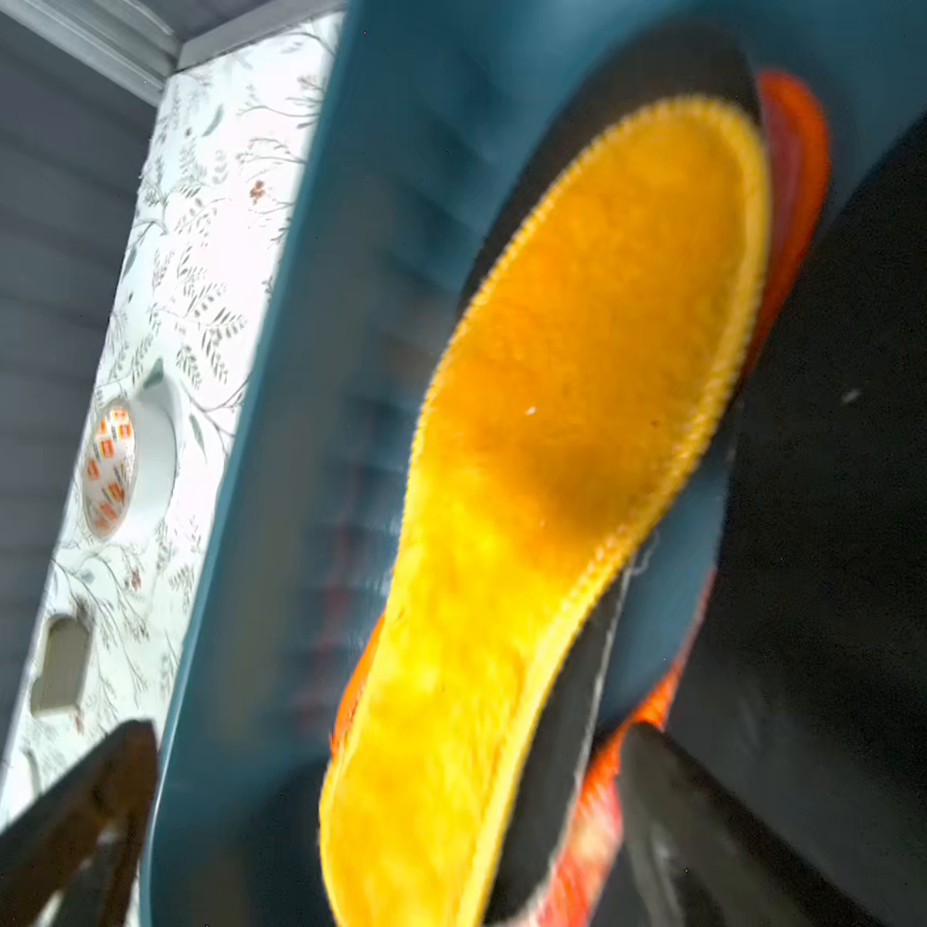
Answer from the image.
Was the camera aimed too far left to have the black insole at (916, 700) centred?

Yes.

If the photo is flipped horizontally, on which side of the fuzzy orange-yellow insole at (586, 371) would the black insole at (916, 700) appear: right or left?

Left.

